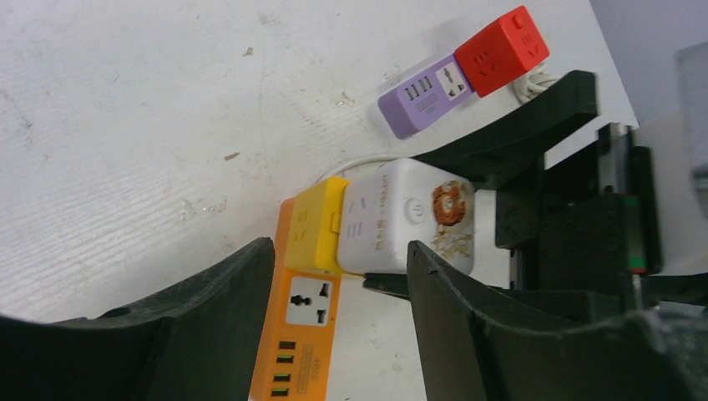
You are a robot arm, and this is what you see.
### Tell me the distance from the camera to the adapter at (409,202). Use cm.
roughly 17.6 cm

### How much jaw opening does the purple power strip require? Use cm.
roughly 4.8 cm

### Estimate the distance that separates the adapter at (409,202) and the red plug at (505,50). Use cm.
roughly 25.5 cm

